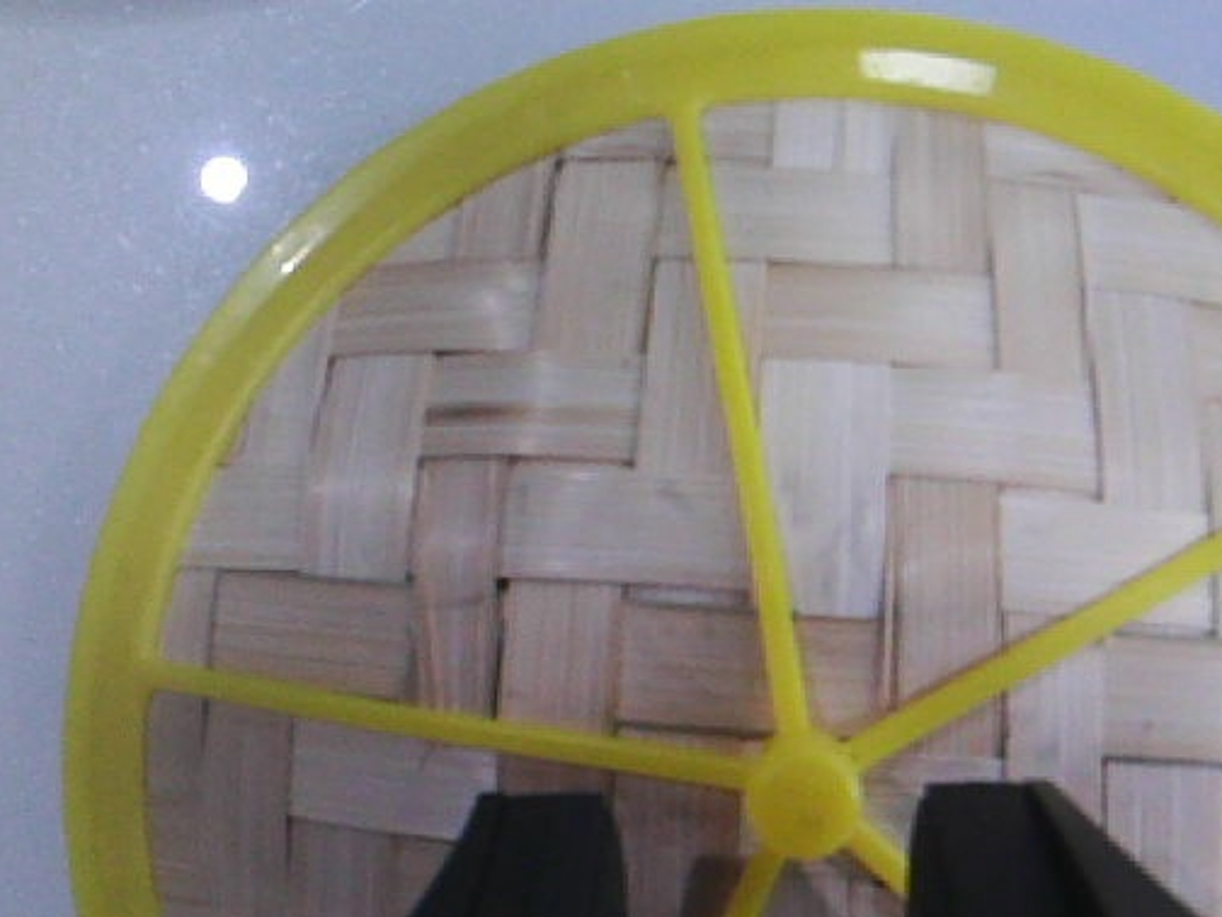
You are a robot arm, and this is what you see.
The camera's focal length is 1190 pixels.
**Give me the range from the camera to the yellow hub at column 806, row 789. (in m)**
0.145 m.

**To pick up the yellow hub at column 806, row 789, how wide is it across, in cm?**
1.4 cm.

